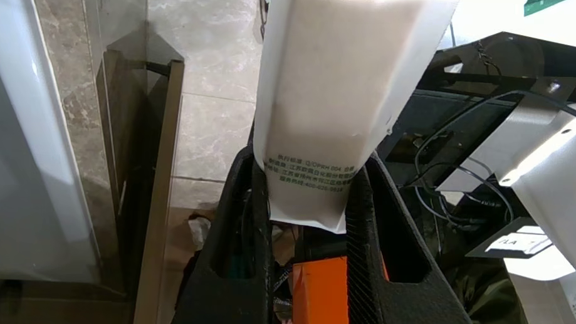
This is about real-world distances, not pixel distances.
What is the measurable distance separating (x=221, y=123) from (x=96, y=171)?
1.900ft

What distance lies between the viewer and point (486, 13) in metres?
0.274

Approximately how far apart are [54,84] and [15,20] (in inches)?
3.85

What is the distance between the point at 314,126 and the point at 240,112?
42.84 inches

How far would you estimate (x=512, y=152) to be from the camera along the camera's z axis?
44.0 cm

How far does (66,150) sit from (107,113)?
0.081 meters

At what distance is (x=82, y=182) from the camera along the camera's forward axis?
666mm

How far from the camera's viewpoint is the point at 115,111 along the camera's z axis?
660 mm

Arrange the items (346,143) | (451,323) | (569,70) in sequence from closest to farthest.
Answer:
(451,323)
(346,143)
(569,70)

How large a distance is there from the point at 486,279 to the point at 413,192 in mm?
874

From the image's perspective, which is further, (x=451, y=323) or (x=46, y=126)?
(x=46, y=126)

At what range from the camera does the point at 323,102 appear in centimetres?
9.7

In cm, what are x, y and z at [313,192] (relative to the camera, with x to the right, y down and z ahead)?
(0.7, 0.9, 11.9)

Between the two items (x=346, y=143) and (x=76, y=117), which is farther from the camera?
(x=76, y=117)

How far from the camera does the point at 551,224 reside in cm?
46.5

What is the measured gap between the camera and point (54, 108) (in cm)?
53.5

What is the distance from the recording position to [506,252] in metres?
0.606

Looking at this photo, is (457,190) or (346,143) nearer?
(346,143)

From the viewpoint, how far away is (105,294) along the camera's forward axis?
97.5cm

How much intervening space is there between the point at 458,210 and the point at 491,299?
0.804 meters

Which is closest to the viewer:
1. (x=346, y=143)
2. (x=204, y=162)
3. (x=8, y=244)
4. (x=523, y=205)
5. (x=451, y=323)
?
(x=451, y=323)

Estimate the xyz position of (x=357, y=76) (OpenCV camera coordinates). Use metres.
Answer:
(0.015, -0.019, 0.091)

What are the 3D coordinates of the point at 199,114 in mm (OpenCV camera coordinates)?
(-249, -133, 1163)
